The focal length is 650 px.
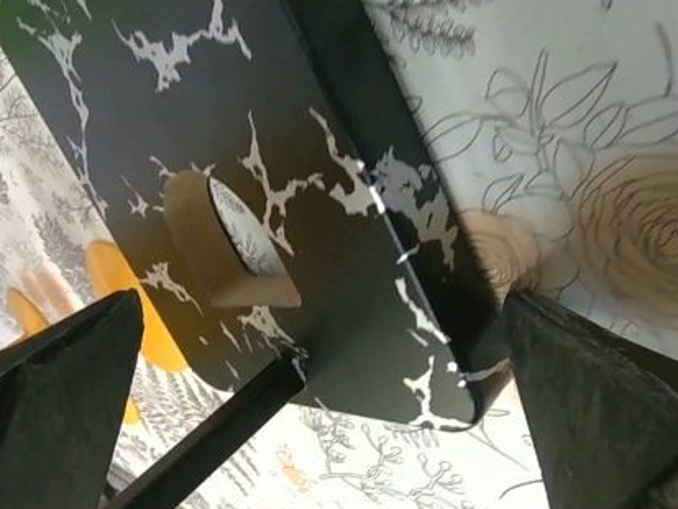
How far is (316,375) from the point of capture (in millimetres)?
189

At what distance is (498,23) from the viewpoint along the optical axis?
0.115 metres

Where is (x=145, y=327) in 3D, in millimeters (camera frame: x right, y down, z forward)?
(-92, 34, 306)

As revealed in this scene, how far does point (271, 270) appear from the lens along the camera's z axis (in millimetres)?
188

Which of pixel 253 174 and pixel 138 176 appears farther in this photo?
pixel 138 176

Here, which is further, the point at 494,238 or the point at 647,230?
the point at 494,238

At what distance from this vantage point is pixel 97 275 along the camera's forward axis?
1.039ft

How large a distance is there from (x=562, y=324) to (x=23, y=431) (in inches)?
3.58

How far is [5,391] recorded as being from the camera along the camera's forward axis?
88 millimetres

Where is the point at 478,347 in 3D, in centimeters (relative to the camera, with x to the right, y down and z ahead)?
(3.2, 2.1, 15.0)

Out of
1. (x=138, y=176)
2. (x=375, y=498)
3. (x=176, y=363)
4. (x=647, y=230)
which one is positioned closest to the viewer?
(x=647, y=230)

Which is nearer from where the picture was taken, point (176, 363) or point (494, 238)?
point (494, 238)

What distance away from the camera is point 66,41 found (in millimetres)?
179

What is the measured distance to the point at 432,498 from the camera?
0.225 m

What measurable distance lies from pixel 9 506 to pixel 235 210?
9.7cm

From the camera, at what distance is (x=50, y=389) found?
100 mm

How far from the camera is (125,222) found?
218 millimetres

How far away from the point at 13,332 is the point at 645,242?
0.521m

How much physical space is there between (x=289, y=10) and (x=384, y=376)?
93 mm

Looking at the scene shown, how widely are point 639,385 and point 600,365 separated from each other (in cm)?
1.1

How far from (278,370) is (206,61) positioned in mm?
93

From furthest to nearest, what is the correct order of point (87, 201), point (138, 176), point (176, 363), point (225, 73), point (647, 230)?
point (176, 363) > point (87, 201) > point (138, 176) > point (225, 73) > point (647, 230)

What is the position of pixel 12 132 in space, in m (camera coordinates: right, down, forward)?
(-0.154, -0.058, 0.297)
